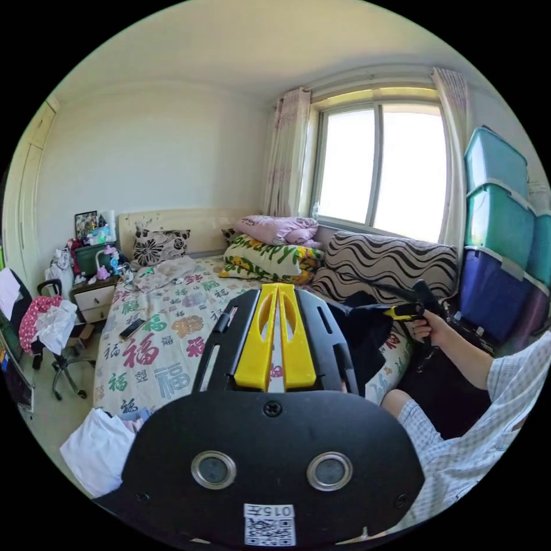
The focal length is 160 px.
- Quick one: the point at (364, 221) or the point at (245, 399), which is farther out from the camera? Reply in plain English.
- The point at (364, 221) lies farther out.
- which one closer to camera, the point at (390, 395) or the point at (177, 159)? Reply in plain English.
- The point at (390, 395) is closer to the camera.
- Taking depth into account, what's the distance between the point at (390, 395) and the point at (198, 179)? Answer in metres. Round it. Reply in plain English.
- Close to 2.8 meters.
